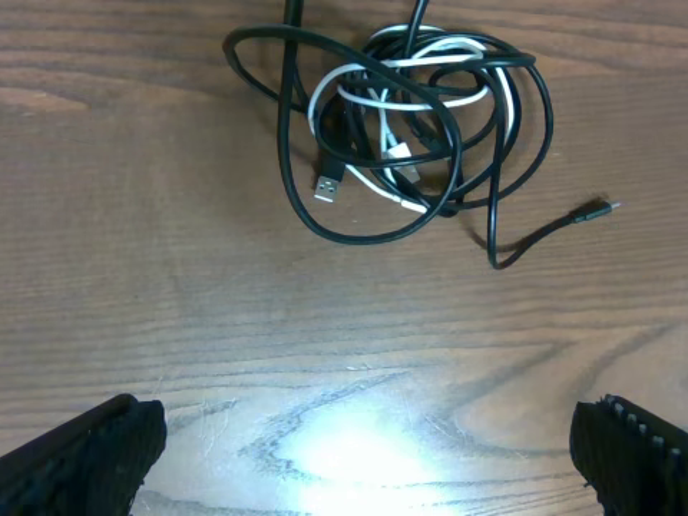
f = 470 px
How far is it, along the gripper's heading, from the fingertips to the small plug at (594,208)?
Close to 23 cm.
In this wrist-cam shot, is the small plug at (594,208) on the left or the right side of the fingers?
From what I can see, right.
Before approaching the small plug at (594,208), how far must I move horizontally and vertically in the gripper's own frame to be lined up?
Move the gripper 15 cm to the right and 4 cm down.
